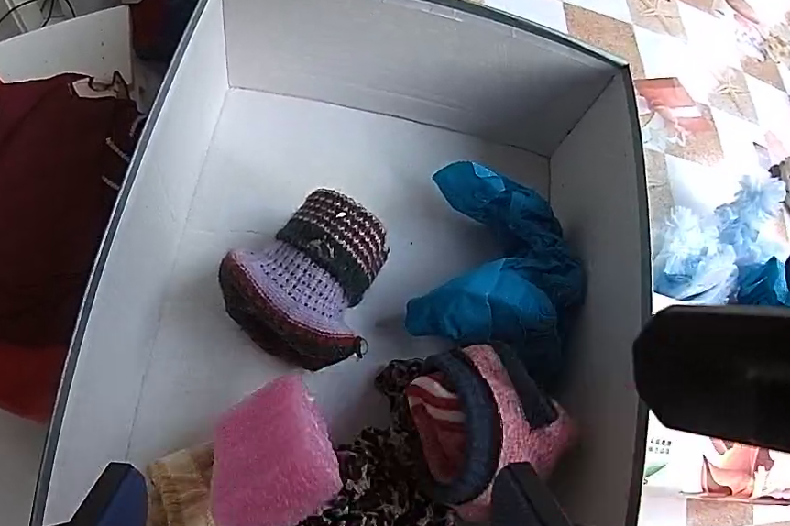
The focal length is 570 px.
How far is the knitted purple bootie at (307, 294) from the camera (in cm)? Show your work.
Real span ~ 7.6 cm
Edge pixels: (248, 336), (387, 239)
Span in pixels = sqrt((387 - 248)**2 + (336 - 239)**2) = 169 px
Depth = focal length * real span / span in pixels = 570 * 7.6 / 169 = 25.6 cm
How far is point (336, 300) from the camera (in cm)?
24.4
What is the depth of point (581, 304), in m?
0.246
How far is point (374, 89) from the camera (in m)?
0.290
